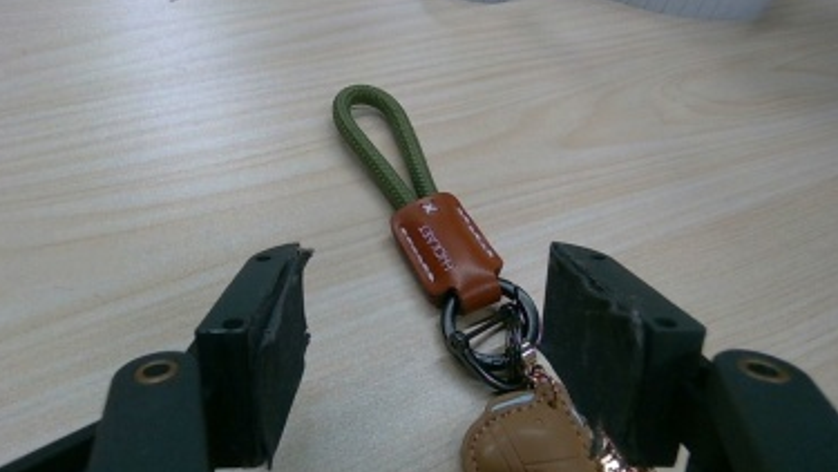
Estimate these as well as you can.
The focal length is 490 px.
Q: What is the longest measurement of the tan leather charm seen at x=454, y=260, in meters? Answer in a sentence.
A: End to end, the tan leather charm seen at x=454, y=260 spans about 0.039m.
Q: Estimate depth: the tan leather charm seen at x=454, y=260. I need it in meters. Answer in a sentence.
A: The depth of the tan leather charm seen at x=454, y=260 is 0.143m.
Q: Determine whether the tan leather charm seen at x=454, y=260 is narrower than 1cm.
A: Nope.
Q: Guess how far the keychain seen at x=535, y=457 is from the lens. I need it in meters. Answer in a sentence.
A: The keychain seen at x=535, y=457 sits 0.116m from the camera.
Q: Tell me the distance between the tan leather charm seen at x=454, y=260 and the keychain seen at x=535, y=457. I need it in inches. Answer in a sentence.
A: As the crow flies, the tan leather charm seen at x=454, y=260 to the keychain seen at x=535, y=457 is 2.2in.
